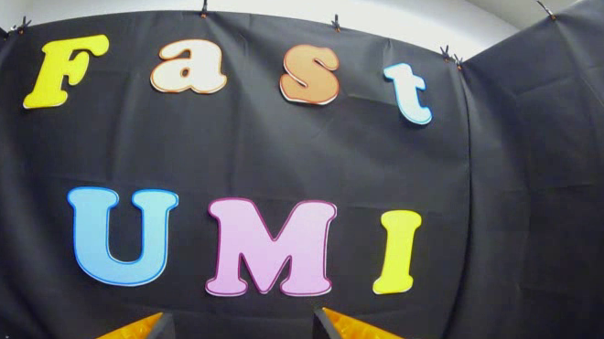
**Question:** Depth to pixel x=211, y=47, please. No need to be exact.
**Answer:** 103 cm

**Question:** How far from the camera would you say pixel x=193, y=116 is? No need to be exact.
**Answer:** 90 cm

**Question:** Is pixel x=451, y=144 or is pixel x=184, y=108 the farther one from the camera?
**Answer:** pixel x=451, y=144

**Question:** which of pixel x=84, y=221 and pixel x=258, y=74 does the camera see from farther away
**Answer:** pixel x=258, y=74

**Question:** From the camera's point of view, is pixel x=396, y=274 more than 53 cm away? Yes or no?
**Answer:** yes

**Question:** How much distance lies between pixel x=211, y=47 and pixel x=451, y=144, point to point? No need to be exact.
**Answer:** 107 cm

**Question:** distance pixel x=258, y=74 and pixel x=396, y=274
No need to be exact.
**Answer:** 93 cm

